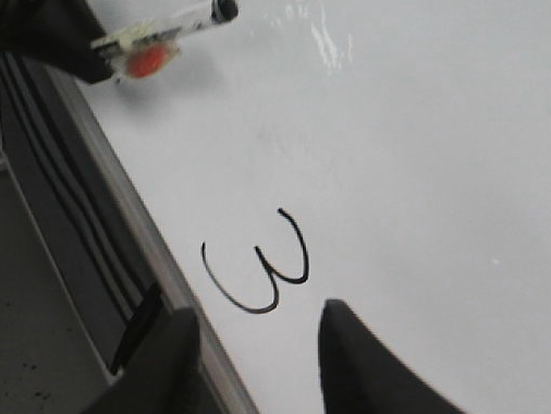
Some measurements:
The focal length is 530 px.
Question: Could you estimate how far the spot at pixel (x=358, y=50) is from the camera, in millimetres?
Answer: 332 millimetres

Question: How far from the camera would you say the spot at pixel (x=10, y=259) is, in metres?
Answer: 1.188 metres

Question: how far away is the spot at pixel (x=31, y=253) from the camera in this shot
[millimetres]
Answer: 1209 millimetres

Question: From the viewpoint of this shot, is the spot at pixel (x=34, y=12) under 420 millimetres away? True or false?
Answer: true

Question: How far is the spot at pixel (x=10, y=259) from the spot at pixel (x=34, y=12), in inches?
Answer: 40.9 inches

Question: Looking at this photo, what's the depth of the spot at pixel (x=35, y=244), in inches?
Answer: 48.1 inches

